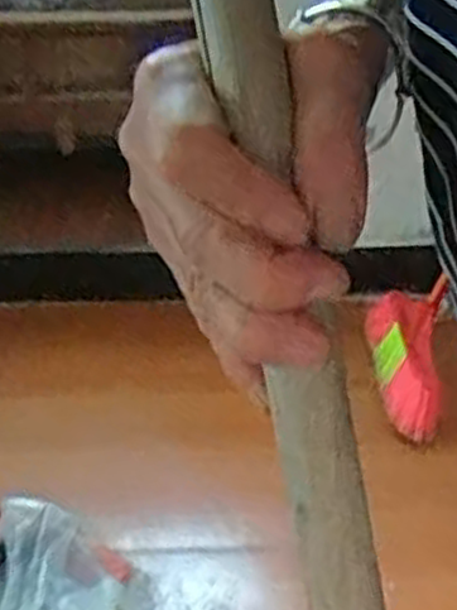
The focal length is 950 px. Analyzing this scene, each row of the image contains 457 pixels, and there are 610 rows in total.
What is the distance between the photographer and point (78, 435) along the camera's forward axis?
1.699m

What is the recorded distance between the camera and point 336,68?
280 mm

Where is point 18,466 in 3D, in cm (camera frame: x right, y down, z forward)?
(-35.4, 27.5, 164.4)

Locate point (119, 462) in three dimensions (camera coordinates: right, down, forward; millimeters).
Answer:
(-187, 275, 1665)

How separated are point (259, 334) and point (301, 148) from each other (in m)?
0.055

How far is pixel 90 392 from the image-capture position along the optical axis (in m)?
1.765

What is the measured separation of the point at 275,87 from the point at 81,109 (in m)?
1.828

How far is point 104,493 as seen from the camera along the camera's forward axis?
5.223 ft

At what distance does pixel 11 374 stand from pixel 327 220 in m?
1.619

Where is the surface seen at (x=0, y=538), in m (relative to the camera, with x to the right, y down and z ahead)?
(-0.320, 0.331, 1.372)

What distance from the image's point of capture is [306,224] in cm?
27.1

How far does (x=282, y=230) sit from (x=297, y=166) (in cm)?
2.2

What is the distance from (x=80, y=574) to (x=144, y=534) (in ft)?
0.611

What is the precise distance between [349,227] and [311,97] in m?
0.040

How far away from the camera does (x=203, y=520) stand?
154.0 centimetres

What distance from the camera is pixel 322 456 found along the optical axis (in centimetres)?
28.2

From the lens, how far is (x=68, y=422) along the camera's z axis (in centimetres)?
171.5

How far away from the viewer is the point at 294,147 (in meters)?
0.277
